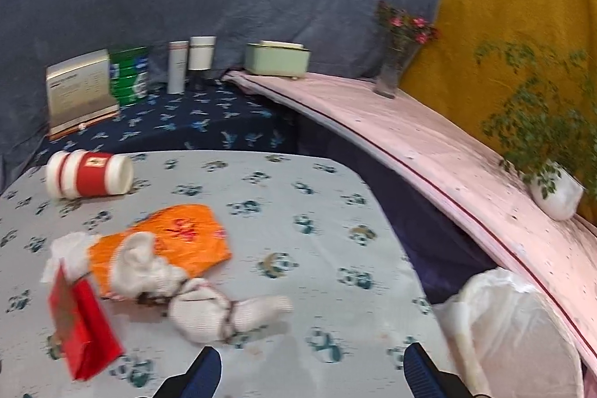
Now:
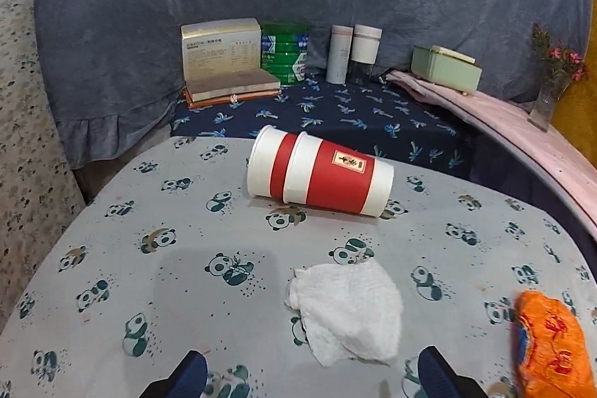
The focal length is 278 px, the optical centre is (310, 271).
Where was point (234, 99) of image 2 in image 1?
[82, 126]
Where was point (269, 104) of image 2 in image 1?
[107, 125]
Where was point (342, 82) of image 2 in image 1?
[180, 91]
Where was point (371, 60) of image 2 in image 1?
[207, 66]
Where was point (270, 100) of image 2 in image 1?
[108, 122]
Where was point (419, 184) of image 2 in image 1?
[173, 163]
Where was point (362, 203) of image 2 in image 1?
[105, 187]
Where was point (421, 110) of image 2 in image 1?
[245, 102]
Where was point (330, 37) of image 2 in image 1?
[168, 53]
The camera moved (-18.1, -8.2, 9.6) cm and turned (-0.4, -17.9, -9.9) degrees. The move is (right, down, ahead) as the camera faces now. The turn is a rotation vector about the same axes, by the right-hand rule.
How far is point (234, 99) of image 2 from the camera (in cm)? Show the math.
Match in image 1: (82, 126)
Lens distortion: too large to triangulate
Depth ≈ 50.7 cm
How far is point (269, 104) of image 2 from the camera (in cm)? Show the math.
Match in image 1: (107, 125)
Lens distortion: too large to triangulate
Depth ≈ 50.5 cm
